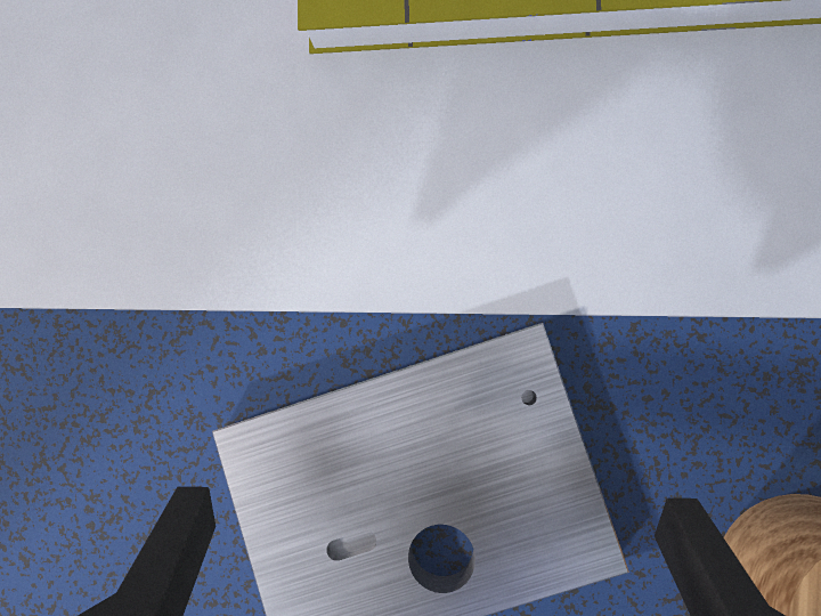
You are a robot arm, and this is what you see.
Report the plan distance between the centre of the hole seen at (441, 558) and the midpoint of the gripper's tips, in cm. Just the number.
2.8
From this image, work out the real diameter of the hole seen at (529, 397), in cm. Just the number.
0.5
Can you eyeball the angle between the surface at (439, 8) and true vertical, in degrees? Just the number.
90
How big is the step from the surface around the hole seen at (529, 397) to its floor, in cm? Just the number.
0.8
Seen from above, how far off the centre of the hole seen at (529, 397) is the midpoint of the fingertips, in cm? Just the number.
3.5
